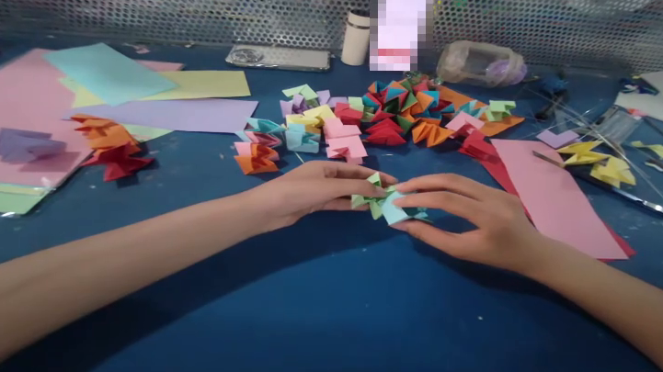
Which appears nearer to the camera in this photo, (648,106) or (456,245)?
(456,245)

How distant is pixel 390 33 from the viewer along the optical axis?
47.3 cm

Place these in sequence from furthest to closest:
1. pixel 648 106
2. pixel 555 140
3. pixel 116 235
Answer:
pixel 648 106
pixel 555 140
pixel 116 235

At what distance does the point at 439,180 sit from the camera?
0.702 feet

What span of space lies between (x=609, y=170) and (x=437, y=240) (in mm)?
306

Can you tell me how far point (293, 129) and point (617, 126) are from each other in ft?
1.720

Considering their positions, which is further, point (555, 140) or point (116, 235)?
point (555, 140)

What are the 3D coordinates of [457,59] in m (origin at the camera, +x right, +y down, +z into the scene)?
(0.198, -0.265, 0.418)

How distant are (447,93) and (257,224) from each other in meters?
0.417

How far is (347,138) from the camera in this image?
12.89 inches

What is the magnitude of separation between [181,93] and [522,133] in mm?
494

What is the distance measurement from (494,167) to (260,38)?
0.485 metres

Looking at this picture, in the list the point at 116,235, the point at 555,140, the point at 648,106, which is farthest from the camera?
the point at 648,106

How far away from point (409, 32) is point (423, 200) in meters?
0.472

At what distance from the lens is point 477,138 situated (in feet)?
1.158

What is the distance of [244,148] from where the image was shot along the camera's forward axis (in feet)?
1.005

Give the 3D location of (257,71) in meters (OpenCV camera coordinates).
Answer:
(-0.119, -0.245, 0.458)

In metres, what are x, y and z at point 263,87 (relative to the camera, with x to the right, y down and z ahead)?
(-0.102, -0.197, 0.430)

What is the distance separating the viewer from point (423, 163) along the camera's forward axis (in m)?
0.344

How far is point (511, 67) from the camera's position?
420 millimetres

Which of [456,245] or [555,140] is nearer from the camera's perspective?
[456,245]

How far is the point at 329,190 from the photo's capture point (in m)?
0.229

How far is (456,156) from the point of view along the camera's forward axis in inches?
14.13
